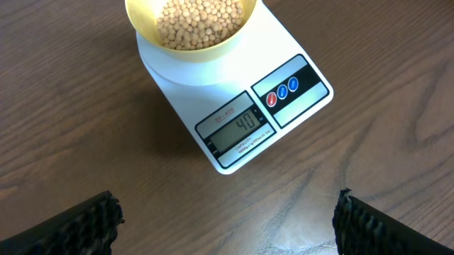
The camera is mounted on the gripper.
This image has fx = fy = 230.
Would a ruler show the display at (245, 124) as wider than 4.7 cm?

no

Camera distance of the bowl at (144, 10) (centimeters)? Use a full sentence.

The bowl at (144, 10) appears at a camera distance of 21.3 cm.

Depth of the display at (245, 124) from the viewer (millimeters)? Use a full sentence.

The display at (245, 124) appears at a camera distance of 241 mm.

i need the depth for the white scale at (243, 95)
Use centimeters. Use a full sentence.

Seen from the camera, the white scale at (243, 95) lies at a depth of 24.3 cm.

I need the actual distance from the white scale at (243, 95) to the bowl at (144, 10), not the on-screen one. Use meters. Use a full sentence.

The 3D distance between the white scale at (243, 95) and the bowl at (144, 10) comes to 0.125 m.

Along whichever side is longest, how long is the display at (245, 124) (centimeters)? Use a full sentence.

The maximum extent of the display at (245, 124) is roughly 5.1 cm.

